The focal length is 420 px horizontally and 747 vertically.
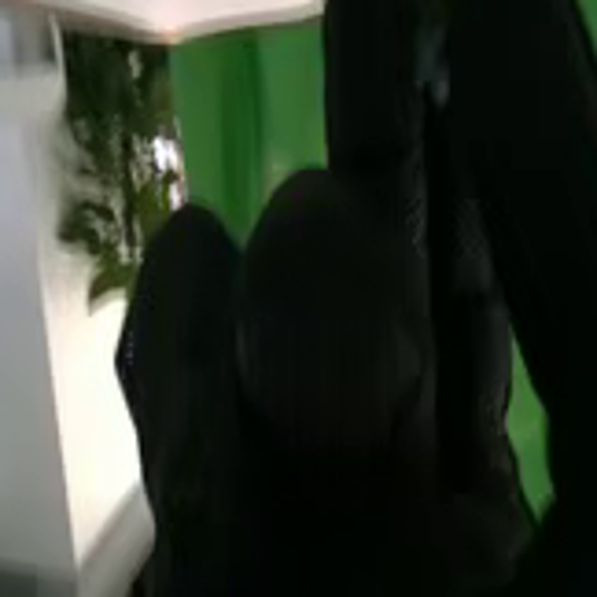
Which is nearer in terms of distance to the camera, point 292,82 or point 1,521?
point 292,82

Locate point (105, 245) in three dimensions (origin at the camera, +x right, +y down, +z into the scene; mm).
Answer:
(-1184, -190, 2665)

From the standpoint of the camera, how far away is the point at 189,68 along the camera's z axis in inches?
47.64

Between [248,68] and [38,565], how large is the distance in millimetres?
2343

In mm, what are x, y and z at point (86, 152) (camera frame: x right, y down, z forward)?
(-1252, -491, 2559)

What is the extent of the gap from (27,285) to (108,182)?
53.0cm

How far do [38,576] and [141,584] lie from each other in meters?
0.683

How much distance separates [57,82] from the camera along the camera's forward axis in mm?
2300

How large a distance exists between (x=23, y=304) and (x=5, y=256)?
0.170 meters

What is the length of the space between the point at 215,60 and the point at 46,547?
222.6 cm

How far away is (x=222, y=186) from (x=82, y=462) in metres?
1.888

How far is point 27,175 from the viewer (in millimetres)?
2298

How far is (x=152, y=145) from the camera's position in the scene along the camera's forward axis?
2.685 metres

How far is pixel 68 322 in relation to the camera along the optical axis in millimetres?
2554

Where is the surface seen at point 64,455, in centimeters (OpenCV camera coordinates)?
(-133.0, 49.9, 253.0)

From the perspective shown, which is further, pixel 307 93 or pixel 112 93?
pixel 112 93

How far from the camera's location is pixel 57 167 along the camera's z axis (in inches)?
96.97

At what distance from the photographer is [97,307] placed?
2711mm

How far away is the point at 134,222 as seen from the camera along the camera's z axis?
271.6 centimetres

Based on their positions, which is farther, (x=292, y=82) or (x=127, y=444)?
(x=127, y=444)

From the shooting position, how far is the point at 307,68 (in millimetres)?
1215
